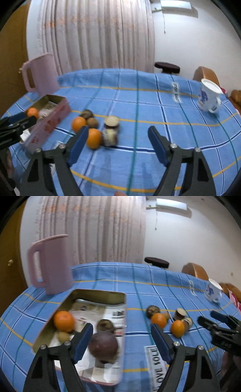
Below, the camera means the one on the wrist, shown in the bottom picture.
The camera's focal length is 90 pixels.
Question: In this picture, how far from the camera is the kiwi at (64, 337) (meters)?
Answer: Approximately 0.135 meters

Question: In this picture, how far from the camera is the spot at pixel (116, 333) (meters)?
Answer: Approximately 0.181 meters

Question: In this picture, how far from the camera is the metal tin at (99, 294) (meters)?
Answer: Approximately 0.237 meters

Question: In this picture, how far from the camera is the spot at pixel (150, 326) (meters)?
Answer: Approximately 0.201 meters

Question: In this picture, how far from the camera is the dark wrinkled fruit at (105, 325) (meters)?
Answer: Approximately 0.168 meters

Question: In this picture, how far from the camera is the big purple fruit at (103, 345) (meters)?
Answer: Approximately 0.109 meters

